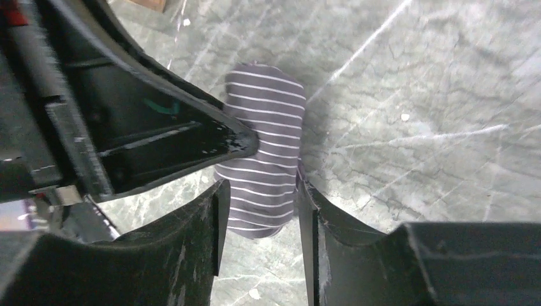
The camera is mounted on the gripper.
After a 3 centimetres push forward along its pointing axis, is the end effector still shy of the striped cloth at <265, 101>?
Answer:
Yes.
Is the gripper lined up with the striped cloth at <265, 101> to within 4 centimetres?
Answer:
Yes.
